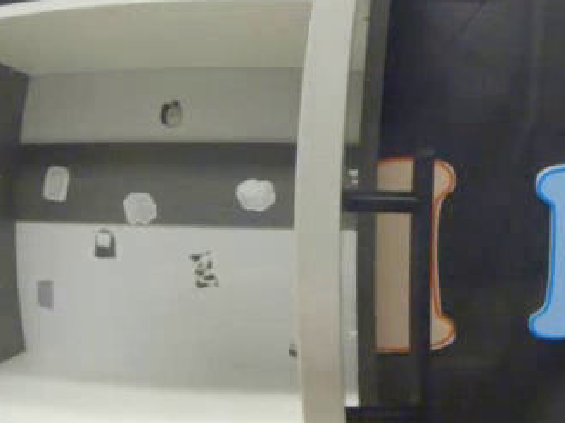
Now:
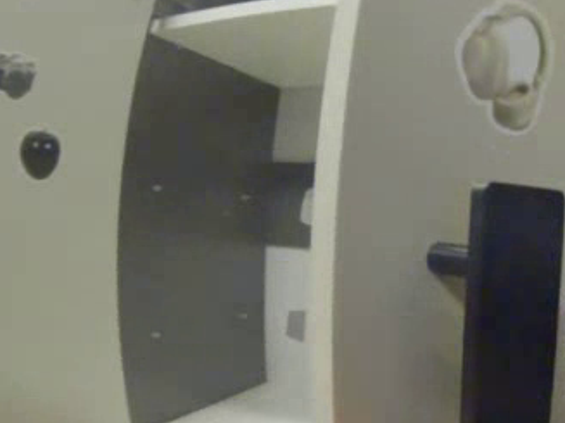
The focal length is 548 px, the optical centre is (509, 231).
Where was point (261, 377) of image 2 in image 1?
[21, 342]
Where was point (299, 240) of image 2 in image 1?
[52, 215]
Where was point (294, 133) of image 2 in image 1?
[43, 117]
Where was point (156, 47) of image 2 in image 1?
out of view
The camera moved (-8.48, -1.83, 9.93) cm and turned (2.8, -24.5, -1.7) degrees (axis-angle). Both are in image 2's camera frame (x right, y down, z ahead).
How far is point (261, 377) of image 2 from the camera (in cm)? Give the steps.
In image 1: (21, 342)
Lens distortion: too large to triangulate
Depth by eye ≈ 62.2 cm
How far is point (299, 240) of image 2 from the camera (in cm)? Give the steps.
In image 1: (52, 215)
Lens distortion: too large to triangulate
Depth by eye ≈ 62.7 cm
